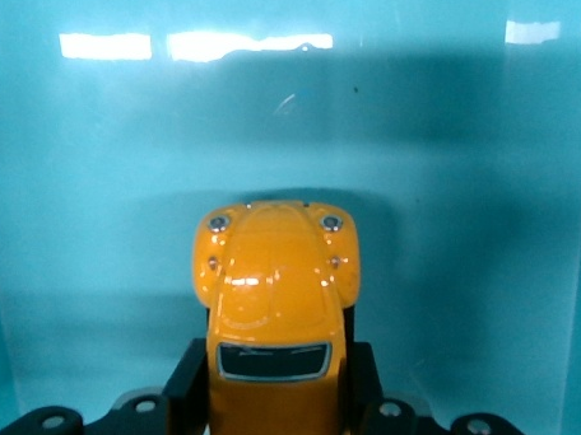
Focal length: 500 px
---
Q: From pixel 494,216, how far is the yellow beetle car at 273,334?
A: ~98 millimetres
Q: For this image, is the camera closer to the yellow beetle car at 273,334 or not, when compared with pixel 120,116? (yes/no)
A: Yes
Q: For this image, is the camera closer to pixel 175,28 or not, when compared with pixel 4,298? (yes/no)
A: Yes
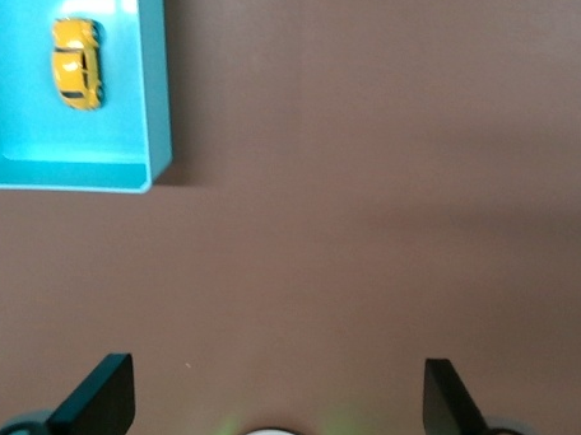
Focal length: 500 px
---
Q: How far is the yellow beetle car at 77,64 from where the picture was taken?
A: ~569 millimetres
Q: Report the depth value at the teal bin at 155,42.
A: ~554 millimetres
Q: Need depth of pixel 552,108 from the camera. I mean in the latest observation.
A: ~567 millimetres
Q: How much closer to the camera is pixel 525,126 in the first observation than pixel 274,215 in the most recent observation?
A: 468 millimetres
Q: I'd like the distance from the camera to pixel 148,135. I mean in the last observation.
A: ~543 millimetres
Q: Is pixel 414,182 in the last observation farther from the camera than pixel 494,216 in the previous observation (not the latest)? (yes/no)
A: Yes
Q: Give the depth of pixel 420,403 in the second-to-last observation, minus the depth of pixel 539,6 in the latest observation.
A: -401 millimetres
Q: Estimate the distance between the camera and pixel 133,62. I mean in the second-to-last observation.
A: ~169 millimetres
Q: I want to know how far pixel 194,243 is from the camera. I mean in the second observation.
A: ~660 millimetres
